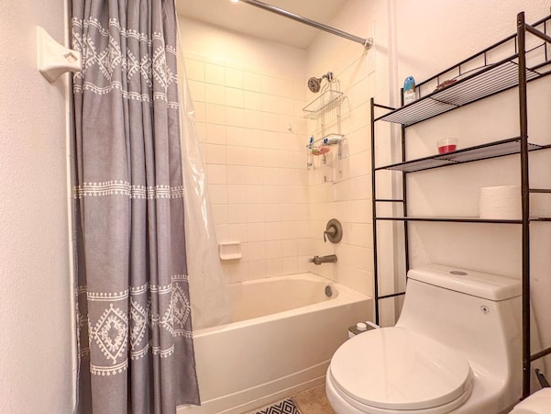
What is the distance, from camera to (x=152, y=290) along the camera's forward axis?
1.00 metres

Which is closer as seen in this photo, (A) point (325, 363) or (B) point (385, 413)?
(B) point (385, 413)

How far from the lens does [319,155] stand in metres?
2.05

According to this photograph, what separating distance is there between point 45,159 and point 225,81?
56.5 inches

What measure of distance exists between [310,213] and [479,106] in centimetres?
136

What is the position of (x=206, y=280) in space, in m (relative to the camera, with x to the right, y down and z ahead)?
(-0.36, 0.38, 1.24)

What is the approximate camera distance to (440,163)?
3.86ft

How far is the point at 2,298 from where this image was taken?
0.52 meters

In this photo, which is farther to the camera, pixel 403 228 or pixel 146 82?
pixel 403 228

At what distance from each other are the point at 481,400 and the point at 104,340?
4.31 feet

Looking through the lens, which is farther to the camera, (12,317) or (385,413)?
(385,413)

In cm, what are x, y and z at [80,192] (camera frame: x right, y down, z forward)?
(-80, -6, 97)

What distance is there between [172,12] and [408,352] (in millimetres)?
1780

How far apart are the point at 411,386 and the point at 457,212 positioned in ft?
2.55

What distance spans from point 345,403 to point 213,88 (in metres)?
2.01

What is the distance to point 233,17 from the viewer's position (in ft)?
5.95

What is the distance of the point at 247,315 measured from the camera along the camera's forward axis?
1873mm

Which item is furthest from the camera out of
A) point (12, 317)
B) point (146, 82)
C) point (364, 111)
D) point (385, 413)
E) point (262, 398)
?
point (364, 111)

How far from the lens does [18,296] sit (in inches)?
23.1

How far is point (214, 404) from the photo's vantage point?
3.85ft

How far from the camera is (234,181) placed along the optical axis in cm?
193

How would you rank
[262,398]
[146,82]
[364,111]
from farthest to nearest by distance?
1. [364,111]
2. [262,398]
3. [146,82]

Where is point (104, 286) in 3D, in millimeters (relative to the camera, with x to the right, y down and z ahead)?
(-656, 305, 902)
